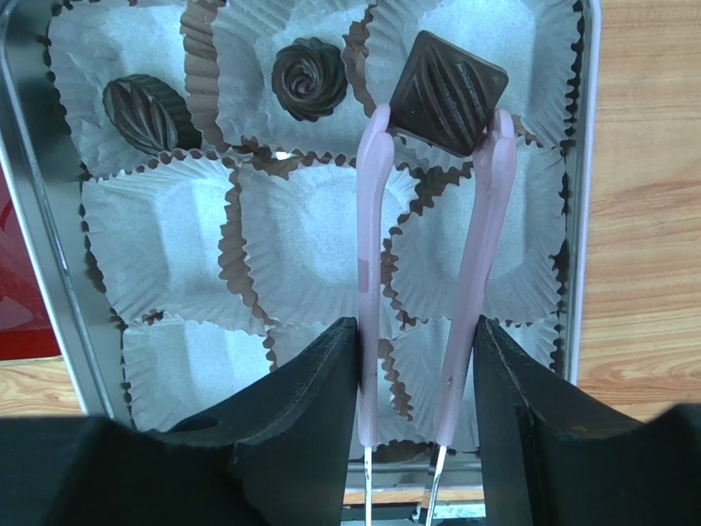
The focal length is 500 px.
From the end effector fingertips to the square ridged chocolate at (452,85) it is 0.070 metres.
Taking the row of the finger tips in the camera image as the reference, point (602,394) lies below it.
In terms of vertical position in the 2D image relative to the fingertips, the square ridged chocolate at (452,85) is further up.
